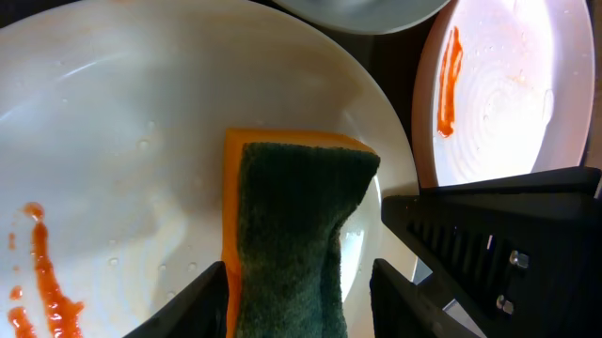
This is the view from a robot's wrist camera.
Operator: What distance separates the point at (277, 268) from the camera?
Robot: Looks like 9.8 centimetres.
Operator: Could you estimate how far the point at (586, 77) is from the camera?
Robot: The camera is 22.9 centimetres from the point at (586, 77).
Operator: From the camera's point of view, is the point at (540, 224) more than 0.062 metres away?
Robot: yep
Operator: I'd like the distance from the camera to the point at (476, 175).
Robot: Somewhere near 20.6 centimetres.
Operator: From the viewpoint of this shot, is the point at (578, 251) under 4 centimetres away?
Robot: nope
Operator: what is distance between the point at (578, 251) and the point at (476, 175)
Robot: About 12.9 centimetres apart.
